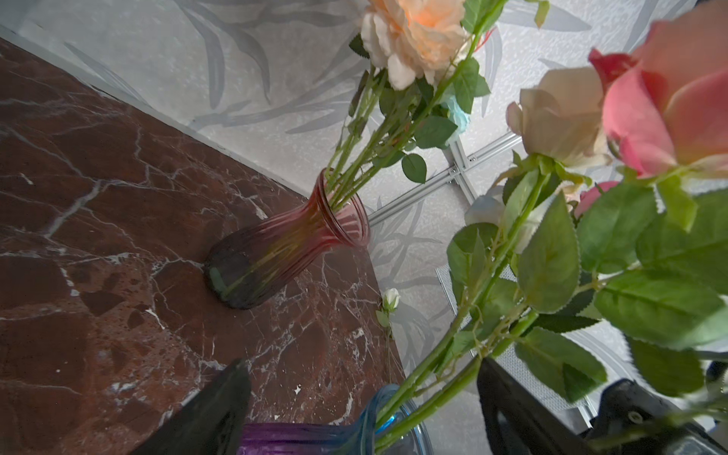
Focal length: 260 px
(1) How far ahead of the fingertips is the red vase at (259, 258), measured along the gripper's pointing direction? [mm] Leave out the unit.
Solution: 206
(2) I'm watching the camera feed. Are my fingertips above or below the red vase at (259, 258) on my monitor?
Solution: below
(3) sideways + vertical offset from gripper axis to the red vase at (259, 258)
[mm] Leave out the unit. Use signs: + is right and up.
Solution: -129, -90
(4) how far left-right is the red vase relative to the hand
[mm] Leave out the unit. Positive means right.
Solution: -129
